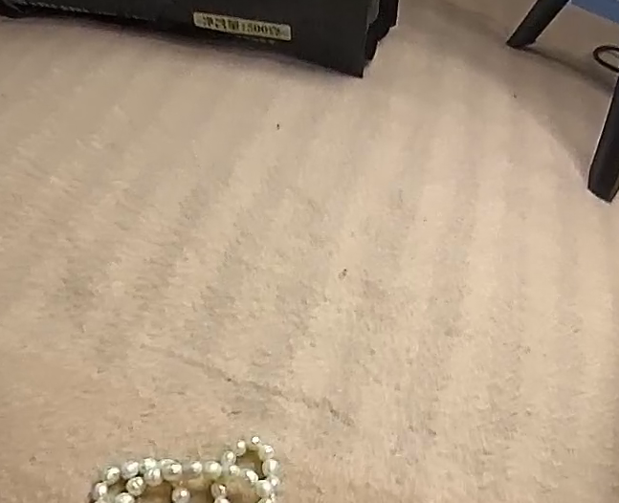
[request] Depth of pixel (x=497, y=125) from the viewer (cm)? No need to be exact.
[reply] 26cm
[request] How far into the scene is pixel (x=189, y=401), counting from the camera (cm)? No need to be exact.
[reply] 14cm
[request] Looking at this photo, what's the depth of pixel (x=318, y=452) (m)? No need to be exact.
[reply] 0.14m
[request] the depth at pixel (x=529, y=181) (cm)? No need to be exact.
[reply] 23cm
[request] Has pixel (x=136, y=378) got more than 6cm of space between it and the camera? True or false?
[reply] True
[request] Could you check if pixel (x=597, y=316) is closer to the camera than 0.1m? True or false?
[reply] False
